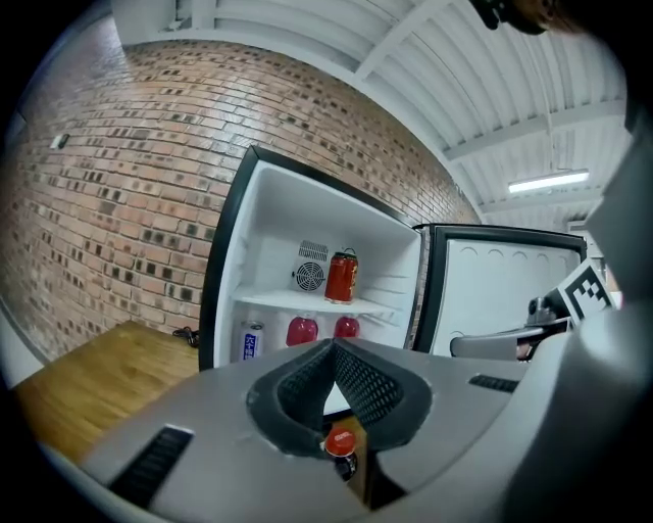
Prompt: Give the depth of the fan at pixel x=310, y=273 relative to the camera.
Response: Roughly 17.3 inches

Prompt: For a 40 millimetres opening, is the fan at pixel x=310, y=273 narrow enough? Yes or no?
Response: No

